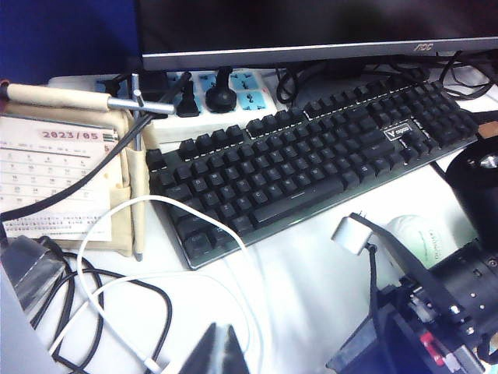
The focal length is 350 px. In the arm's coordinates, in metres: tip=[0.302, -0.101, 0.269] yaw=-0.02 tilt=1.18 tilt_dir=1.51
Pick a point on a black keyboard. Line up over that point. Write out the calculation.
Black keyboard: at (311, 168)
Where the gripper would land: below the image
Offset right in the image ≈ 0.094 m
Offset up in the image ≈ 0.243 m
Image right, in the arm's axes = (cos(yaw), sin(yaw)) = (cos(-0.02), sin(-0.02)) = (1.000, -0.020)
Image up, in the arm's axes = (-sin(yaw), cos(yaw)) = (0.020, 1.000)
Move = offset right * image right + offset up * image up = 0.094 * (1.000, -0.020) + 0.243 * (0.020, 1.000) = (0.099, 0.241) m
Goal = tip + move = (0.302, -0.101) + (0.099, 0.241) = (0.401, 0.140) m
Length of the move = sqrt(0.099^2 + 0.241^2) = 0.261 m
Lined up before moving (within 0.02 m)? 0.261 >= 0.02, so no
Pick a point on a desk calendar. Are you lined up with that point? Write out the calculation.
Desk calendar: at (55, 179)
Where the gripper would land: below the image
Offset right in the image ≈ -0.141 m
Offset up in the image ≈ 0.155 m
Image right, in the arm's axes = (cos(yaw), sin(yaw)) = (cos(-0.02), sin(-0.02)) = (1.000, -0.020)
Image up, in the arm's axes = (-sin(yaw), cos(yaw)) = (0.020, 1.000)
Move = offset right * image right + offset up * image up = -0.141 * (1.000, -0.020) + 0.155 * (0.020, 1.000) = (-0.138, 0.158) m
Goal = tip + move = (0.302, -0.101) + (-0.138, 0.158) = (0.164, 0.057) m
Length of the move = sqrt((-0.138)^2 + 0.158^2) = 0.210 m
Lined up (within 0.02 m)? 0.210 >= 0.02, so no
